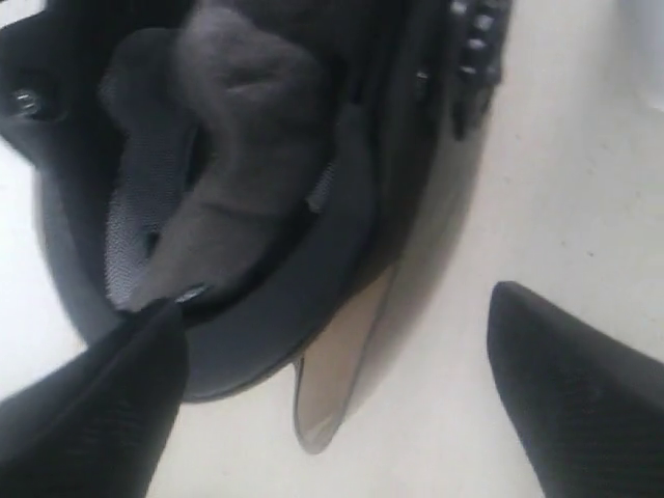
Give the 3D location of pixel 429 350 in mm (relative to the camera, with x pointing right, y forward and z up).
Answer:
(49, 255, -62)

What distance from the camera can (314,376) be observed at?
11.35 inches

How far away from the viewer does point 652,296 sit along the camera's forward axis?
20.3 centimetres

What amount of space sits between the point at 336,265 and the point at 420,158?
0.126 ft

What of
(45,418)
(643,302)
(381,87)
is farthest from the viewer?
(643,302)

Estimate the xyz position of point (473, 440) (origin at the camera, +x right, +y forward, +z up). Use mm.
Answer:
(66, 238, -99)

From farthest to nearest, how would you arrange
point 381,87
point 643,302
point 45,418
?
point 643,302 → point 381,87 → point 45,418

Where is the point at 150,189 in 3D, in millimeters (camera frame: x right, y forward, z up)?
(-84, 241, 17)

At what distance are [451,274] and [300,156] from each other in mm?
135

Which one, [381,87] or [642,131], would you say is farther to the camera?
[642,131]

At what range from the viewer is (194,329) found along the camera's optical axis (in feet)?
0.554

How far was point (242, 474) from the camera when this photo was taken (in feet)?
1.042

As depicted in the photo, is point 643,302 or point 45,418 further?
point 643,302

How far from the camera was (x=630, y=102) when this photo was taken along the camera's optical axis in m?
0.218

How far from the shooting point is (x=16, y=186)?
0.379 metres

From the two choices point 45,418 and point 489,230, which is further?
point 489,230

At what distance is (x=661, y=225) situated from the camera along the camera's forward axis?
20.6 cm

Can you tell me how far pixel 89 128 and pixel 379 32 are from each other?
170 mm

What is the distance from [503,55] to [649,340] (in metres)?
0.139

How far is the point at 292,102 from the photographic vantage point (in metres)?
0.139

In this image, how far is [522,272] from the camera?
234 mm

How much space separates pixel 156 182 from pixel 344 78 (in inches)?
5.54

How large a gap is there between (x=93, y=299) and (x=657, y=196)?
9.06 inches
